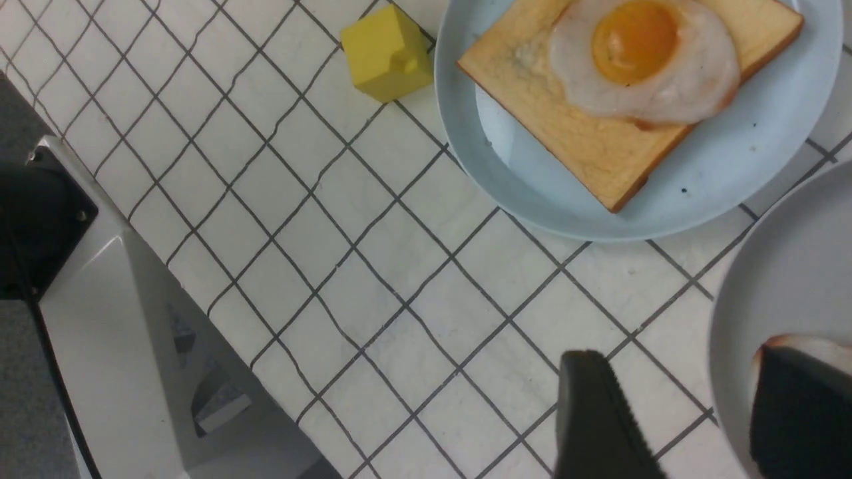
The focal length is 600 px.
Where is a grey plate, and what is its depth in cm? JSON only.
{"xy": [785, 295], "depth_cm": 27.2}
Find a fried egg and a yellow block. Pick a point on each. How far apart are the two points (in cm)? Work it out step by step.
Fried egg: pixel (643, 54), depth: about 28.0 cm
Yellow block: pixel (383, 40), depth: about 32.6 cm
Difference across the image: about 12.6 cm
Depth difference = 32.6 - 28.0 = 4.6 cm
Distance = sqrt(difference across the image^2 + depth difference^2) = sqrt(12.6^2 + 4.6^2) = 13.4 cm
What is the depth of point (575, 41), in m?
0.299
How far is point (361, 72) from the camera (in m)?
0.330
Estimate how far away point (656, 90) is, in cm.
28.1
